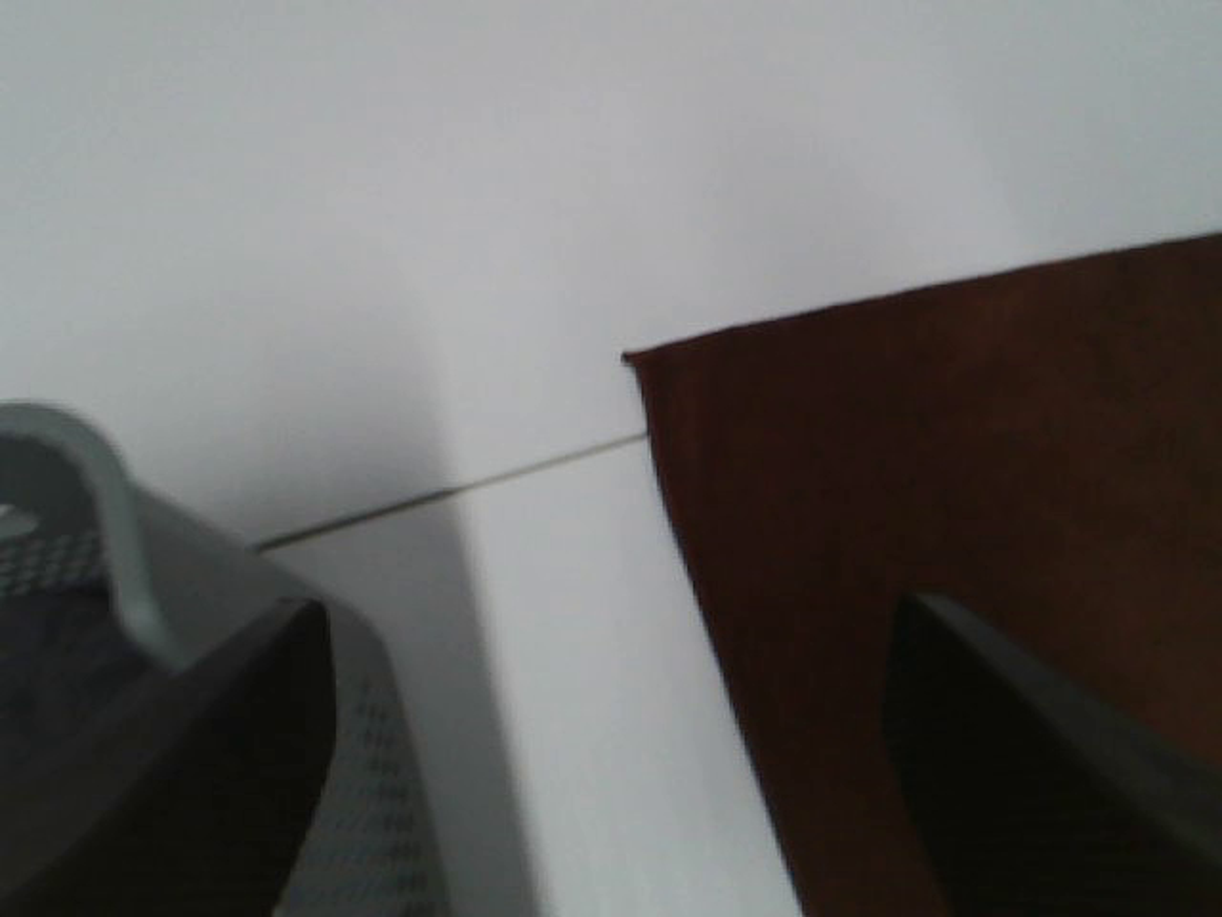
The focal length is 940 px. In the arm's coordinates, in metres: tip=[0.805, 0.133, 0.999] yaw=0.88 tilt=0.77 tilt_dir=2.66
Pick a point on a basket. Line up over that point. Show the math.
Basket: pixel (115, 554)
Spot straight below the gripper: (729, 756)
Error right in the image ~ -0.134 m
Error up in the image ~ 0.038 m
Image right, in the arm's axes = (cos(yaw), sin(yaw)) = (cos(0.88), sin(0.88)) = (0.637, 0.771)
Image up, in the arm's axes = (-sin(yaw), cos(yaw)) = (-0.771, 0.637)
Move = error right * image right + error up * image up = -0.134 * (0.637, 0.771) + 0.038 * (-0.771, 0.637) = (-0.115, -0.079) m
New position = tip + move = (0.805, 0.133) + (-0.115, -0.079) = (0.690, 0.054) m
Length of the move = sqrt((-0.115)**2 + (-0.079)**2) = 0.140 m
Lined up already (within 0.02 m)? 0.140 >= 0.02, so no
